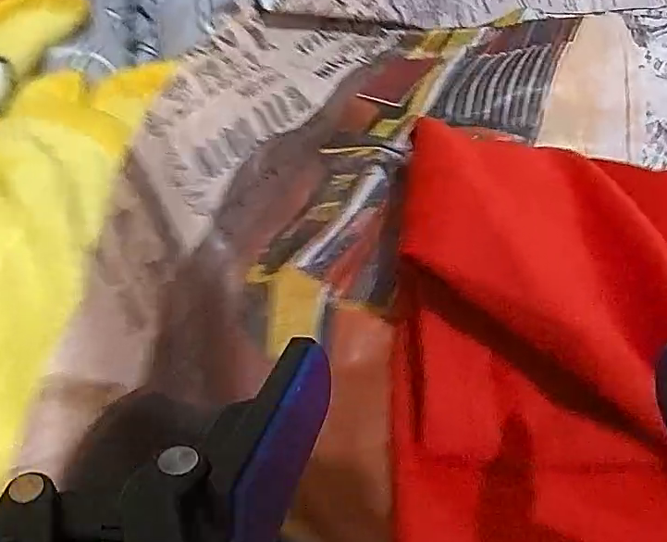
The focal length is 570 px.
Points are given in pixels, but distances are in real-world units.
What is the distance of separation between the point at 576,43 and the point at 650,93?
0.050 m

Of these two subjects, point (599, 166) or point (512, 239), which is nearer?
point (512, 239)

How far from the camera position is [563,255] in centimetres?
19.6

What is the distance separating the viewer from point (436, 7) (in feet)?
1.022

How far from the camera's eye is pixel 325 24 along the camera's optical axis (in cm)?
28.8

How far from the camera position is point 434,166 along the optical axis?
19.9 centimetres

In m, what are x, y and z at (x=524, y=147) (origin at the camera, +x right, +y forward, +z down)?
(0.081, 0.231, -0.053)

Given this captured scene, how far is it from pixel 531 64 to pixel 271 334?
0.192m

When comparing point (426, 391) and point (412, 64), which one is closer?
point (426, 391)

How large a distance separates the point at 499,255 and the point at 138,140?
0.144 m

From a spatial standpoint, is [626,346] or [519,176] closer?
[626,346]

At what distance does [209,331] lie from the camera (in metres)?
0.208

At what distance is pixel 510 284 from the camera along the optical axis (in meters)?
0.167

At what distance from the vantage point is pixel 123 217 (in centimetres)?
18.6

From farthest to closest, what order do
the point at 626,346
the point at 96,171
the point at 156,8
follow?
the point at 156,8, the point at 96,171, the point at 626,346

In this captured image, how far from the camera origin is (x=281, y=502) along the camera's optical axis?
0.294ft

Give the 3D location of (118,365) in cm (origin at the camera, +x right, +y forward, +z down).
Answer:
(-6.4, 15.8, 2.8)

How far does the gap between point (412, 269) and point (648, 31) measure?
8.15 inches

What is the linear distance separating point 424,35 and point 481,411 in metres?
0.217

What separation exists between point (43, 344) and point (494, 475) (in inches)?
5.50

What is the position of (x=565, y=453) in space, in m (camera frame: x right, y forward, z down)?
(0.072, 0.170, 0.062)

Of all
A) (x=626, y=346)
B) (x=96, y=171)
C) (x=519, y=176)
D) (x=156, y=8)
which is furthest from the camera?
(x=156, y=8)

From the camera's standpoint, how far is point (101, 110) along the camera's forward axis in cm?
22.1
